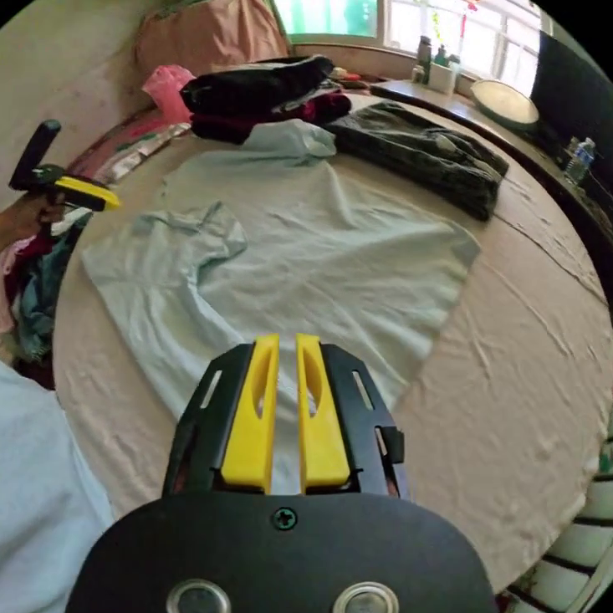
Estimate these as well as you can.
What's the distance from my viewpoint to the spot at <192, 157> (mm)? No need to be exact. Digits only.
397
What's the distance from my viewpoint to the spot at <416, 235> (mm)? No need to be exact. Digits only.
287
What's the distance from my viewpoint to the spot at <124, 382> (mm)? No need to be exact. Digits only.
223
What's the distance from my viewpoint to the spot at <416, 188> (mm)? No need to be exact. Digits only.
360
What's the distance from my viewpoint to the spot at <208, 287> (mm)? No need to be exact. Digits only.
270
